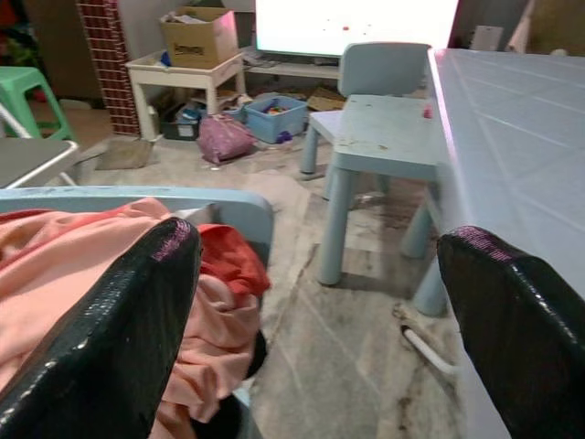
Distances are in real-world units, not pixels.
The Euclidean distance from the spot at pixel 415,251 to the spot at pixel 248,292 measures 1.029 m.
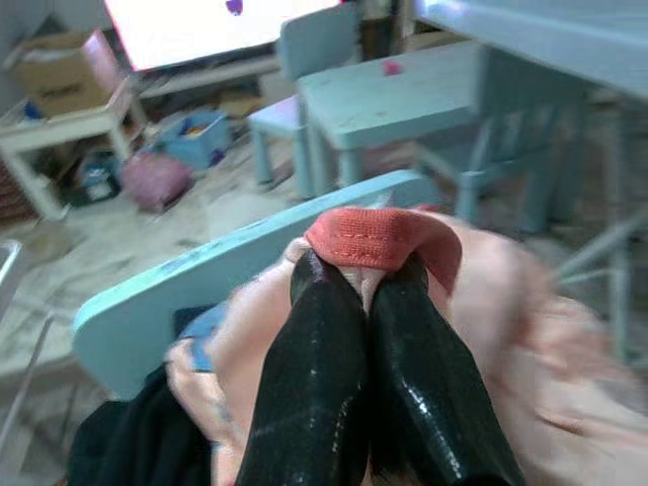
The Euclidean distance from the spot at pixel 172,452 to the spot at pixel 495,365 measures 0.187 m.
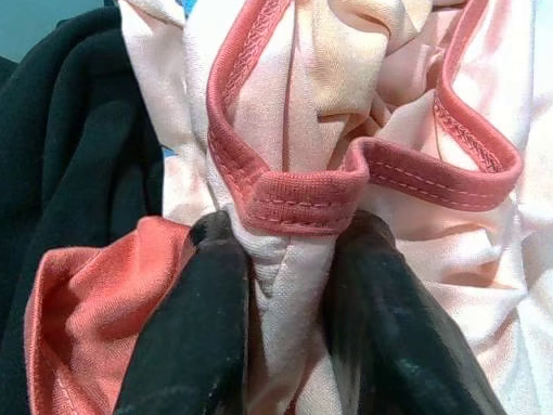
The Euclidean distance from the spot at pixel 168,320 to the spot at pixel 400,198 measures 0.053 m.
